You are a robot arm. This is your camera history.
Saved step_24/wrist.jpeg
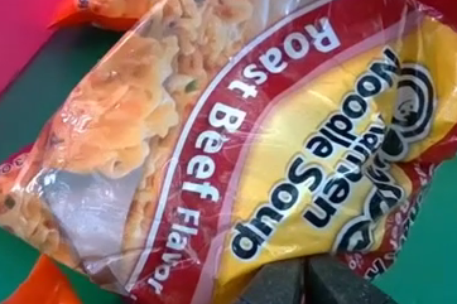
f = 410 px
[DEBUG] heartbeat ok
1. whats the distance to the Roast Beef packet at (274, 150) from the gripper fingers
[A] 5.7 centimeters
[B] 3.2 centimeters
[B] 3.2 centimeters
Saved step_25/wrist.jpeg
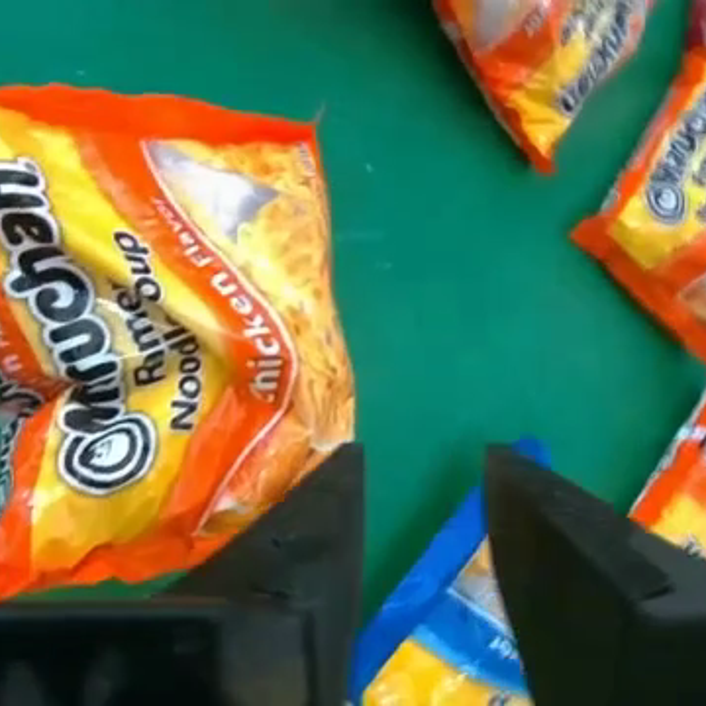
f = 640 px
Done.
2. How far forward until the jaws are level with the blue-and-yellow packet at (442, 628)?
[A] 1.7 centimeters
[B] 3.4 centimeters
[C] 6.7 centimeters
[C] 6.7 centimeters
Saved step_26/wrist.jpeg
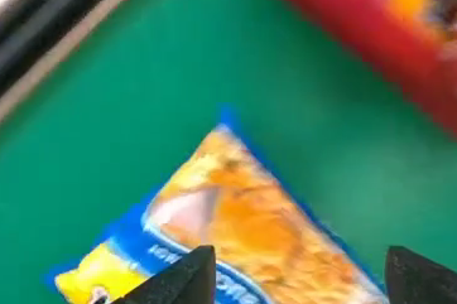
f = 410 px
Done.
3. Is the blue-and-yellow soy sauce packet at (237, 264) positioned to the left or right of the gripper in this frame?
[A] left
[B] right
[A] left
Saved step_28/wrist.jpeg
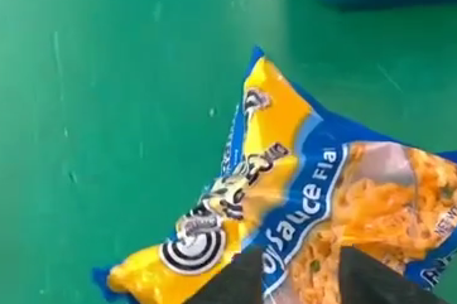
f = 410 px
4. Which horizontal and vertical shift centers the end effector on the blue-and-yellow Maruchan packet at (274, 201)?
Left: 0.7 centimeters, then up: 0.3 centimeters.
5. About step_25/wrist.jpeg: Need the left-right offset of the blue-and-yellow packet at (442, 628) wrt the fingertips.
Right: 1.4 centimeters.
